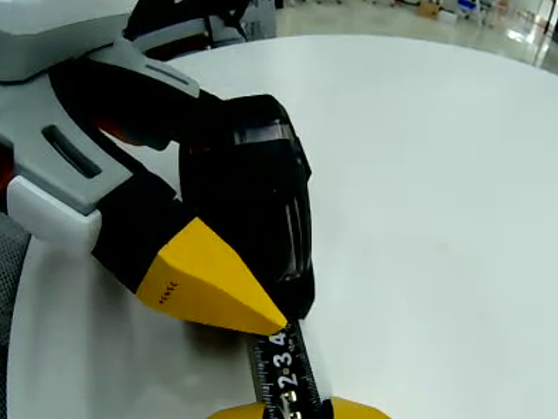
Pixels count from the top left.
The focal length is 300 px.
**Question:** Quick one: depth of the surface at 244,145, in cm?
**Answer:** 9.7 centimetres

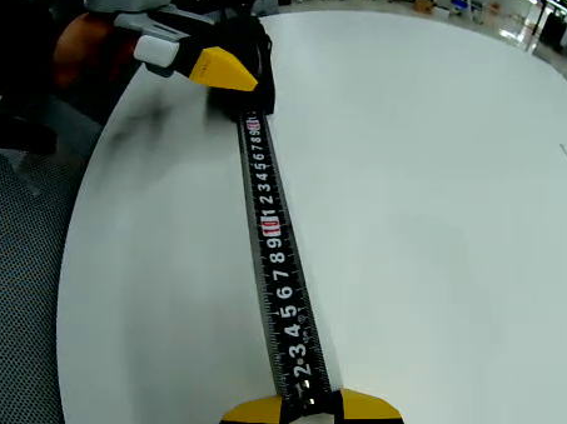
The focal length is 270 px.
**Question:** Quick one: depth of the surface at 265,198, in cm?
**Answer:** 15.3 centimetres

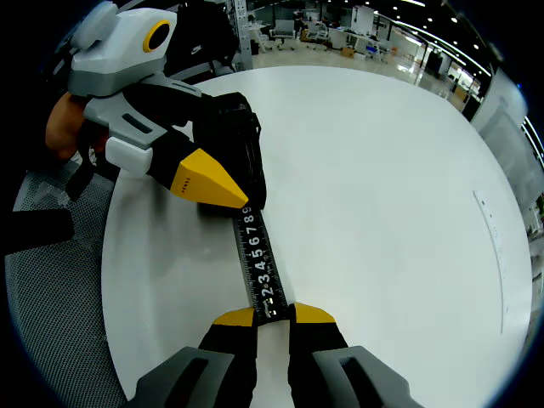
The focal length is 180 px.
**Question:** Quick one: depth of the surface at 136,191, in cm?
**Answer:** 18.3 centimetres

